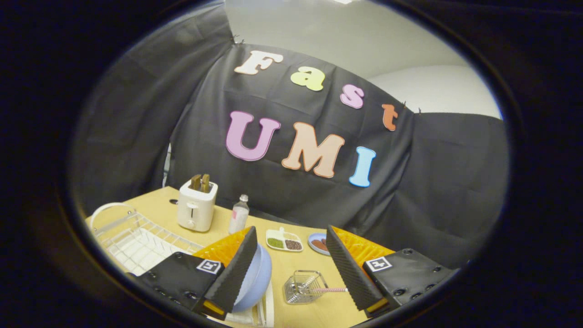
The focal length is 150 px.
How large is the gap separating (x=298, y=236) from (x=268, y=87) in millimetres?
1064

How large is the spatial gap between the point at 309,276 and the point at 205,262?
0.486 m

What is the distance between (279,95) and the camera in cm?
89.1

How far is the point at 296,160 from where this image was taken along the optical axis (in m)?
0.916

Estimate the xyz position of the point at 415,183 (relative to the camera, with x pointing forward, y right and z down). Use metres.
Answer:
(0.890, 0.962, 0.122)

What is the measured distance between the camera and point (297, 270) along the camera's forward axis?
40.2 centimetres

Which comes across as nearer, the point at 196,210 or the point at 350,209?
the point at 196,210

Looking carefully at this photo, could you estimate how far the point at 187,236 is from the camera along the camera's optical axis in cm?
38.4

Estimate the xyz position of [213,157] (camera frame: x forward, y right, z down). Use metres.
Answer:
(0.844, -0.511, -0.091)

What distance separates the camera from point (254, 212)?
0.887 metres

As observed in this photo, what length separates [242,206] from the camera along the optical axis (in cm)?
51.8

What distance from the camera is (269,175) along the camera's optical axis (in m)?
0.896

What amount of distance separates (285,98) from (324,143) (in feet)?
1.434

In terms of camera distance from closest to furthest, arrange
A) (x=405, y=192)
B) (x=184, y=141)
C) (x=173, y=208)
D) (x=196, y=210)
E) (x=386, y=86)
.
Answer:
(x=196, y=210) < (x=173, y=208) < (x=184, y=141) < (x=405, y=192) < (x=386, y=86)

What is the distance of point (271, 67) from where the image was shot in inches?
34.36

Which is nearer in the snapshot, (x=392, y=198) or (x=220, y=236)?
(x=220, y=236)

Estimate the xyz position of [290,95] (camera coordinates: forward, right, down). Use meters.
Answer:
(0.903, -0.024, -0.584)

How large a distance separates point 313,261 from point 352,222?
0.594 m

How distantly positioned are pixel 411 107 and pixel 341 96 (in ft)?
3.456

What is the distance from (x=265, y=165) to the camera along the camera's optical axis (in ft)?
2.921

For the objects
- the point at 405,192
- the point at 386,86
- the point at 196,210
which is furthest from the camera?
the point at 386,86

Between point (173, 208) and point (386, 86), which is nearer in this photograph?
point (173, 208)

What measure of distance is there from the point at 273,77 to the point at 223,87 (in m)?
0.365
